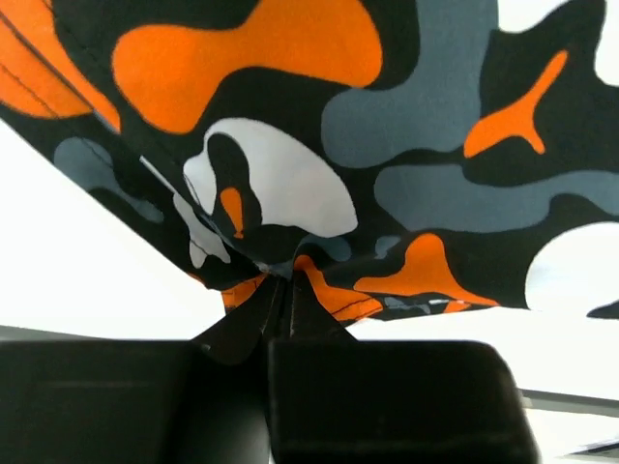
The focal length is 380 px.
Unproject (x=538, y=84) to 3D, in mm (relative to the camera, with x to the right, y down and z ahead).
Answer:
(55, -35, 87)

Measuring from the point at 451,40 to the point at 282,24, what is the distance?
36 millimetres

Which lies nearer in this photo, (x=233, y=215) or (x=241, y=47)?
(x=241, y=47)

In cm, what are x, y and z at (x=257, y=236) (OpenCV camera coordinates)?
(-1.4, 0.0, 12.3)

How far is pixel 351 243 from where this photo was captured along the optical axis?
5.06 inches

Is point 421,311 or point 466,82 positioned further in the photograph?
point 421,311

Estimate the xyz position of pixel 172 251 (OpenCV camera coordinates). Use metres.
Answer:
(-0.045, 0.006, 0.133)

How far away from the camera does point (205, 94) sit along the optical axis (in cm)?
9.0

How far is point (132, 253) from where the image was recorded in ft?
0.464

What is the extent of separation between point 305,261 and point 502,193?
6.6 centimetres

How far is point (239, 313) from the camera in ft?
0.319

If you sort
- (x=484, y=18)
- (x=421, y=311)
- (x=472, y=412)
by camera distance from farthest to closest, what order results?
1. (x=421, y=311)
2. (x=484, y=18)
3. (x=472, y=412)

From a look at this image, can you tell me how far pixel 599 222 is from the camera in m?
0.116

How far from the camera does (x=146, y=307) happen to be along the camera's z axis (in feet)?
0.570

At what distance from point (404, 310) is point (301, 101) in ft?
0.326

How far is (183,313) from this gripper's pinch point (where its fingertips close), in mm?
61

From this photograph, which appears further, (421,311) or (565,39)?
(421,311)

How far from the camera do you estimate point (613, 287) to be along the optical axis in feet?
0.447

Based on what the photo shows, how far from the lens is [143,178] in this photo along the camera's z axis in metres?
0.111

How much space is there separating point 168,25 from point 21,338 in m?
0.198

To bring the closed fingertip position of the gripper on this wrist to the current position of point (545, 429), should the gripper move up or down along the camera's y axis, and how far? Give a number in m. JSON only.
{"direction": "down", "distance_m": 0.147}

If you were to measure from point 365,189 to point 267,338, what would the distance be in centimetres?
5.3

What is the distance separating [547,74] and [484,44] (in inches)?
0.72

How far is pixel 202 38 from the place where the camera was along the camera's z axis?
0.264 feet

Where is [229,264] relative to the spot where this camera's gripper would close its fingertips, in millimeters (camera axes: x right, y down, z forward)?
(-20, -7, -14)

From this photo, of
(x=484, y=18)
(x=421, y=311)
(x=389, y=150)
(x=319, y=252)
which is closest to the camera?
(x=484, y=18)

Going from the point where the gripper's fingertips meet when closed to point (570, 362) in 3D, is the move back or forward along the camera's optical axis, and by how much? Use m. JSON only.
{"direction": "forward", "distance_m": 0.068}
